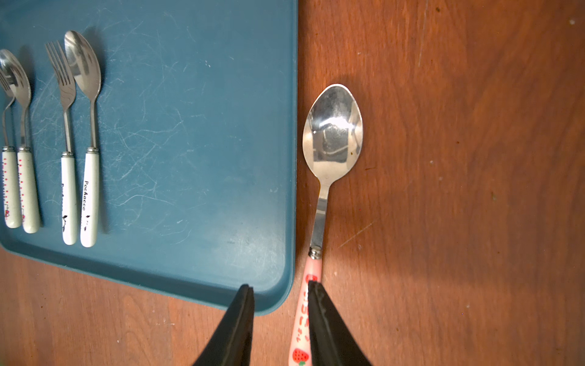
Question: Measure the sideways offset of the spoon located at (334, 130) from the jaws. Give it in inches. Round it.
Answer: right: 1

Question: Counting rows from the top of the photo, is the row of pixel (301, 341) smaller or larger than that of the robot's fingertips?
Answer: larger

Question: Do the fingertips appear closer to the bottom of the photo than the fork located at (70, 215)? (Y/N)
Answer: Y

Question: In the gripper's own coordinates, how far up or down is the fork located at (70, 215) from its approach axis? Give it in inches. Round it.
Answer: down: 1

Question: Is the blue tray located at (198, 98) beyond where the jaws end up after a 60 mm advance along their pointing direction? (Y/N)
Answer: Y

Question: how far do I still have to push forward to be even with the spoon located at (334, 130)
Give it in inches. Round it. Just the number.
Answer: 2

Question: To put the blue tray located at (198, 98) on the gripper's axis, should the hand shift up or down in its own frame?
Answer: up

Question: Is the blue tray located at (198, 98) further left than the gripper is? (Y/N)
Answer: Y

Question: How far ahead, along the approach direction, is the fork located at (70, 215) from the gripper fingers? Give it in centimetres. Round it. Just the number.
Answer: 9

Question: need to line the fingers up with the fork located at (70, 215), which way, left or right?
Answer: left

